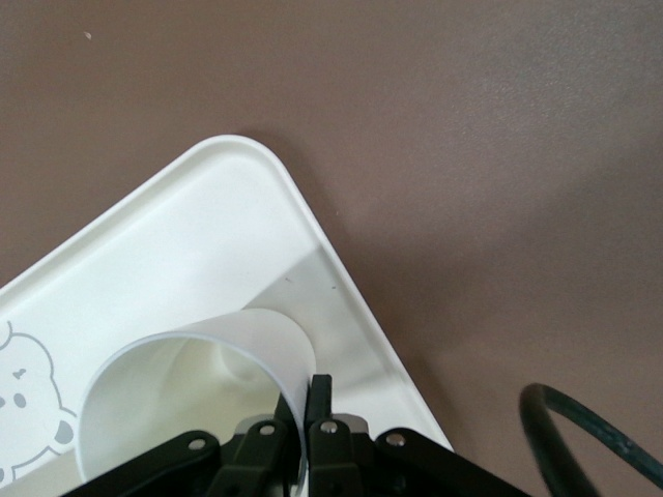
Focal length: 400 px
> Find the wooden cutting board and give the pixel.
I don't see any wooden cutting board in this image.
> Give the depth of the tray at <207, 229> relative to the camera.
The tray at <207, 229> sits about 20.9 cm away.
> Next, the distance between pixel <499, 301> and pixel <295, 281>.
Best guess: 9.9 cm.
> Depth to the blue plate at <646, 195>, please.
I don't see the blue plate anywhere in the frame.
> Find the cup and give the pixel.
<188, 363>
